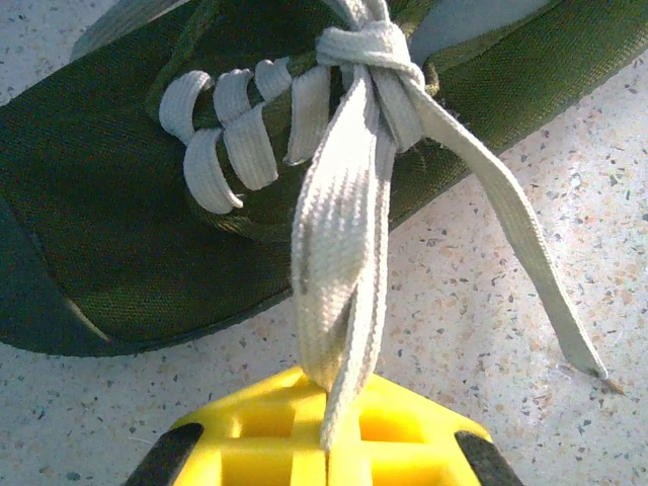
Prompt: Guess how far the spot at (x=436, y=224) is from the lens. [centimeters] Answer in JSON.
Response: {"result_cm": 14.9}

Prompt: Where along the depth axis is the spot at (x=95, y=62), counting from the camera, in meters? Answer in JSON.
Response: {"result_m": 0.117}

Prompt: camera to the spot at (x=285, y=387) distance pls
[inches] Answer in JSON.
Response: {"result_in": 3.0}

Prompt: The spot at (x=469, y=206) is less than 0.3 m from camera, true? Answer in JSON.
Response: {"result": true}

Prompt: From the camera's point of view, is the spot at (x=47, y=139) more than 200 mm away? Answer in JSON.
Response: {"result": false}

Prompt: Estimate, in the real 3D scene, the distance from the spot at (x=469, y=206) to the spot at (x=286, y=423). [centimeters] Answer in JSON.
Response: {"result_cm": 10.9}

